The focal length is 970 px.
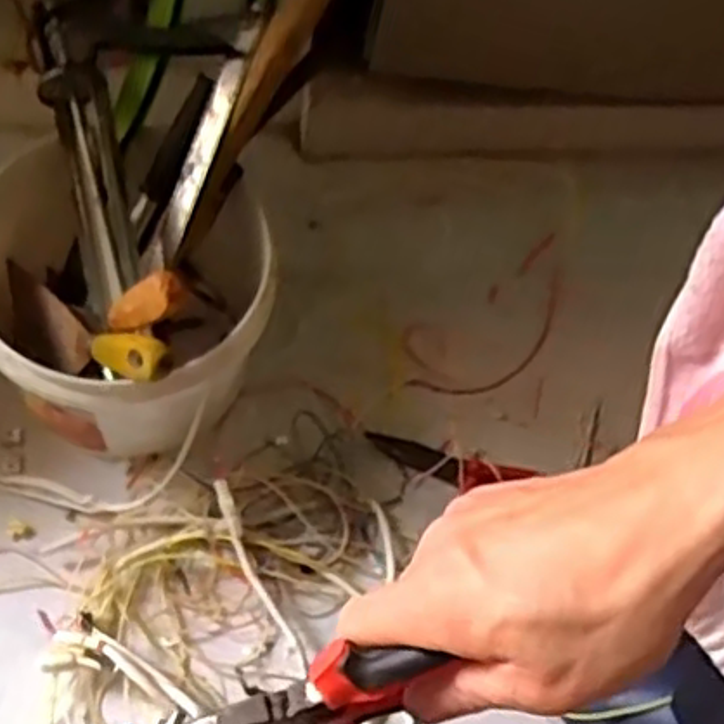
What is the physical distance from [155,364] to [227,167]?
0.166 m

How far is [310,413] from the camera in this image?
81.2cm

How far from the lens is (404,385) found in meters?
0.866

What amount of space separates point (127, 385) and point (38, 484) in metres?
0.157

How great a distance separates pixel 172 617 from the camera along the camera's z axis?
728 millimetres

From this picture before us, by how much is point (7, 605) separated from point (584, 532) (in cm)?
54.0

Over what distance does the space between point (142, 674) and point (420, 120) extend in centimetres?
56.7

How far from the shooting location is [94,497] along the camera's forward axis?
0.766m

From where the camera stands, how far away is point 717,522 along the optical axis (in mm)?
307

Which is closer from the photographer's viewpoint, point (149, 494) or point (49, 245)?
point (149, 494)

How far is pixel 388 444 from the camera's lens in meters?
0.819

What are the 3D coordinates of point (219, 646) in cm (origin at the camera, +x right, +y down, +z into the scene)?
(-10.9, 21.9, 72.6)

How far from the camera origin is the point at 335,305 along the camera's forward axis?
89.5 cm

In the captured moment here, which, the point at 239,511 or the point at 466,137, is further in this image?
the point at 466,137

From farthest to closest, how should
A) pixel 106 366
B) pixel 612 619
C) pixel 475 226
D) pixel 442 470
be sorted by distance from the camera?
1. pixel 475 226
2. pixel 442 470
3. pixel 106 366
4. pixel 612 619

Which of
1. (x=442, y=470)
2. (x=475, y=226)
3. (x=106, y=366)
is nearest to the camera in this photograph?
(x=106, y=366)

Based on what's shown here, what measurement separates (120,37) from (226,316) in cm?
26.0

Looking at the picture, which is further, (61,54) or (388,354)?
(388,354)

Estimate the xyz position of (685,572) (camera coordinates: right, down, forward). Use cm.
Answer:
(9.9, 6.5, 30.7)

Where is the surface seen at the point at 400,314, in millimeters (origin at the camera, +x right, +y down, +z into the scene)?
(35, -42, 902)

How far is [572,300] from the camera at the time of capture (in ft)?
3.054

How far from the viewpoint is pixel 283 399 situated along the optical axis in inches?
32.66

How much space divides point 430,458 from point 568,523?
0.495 m
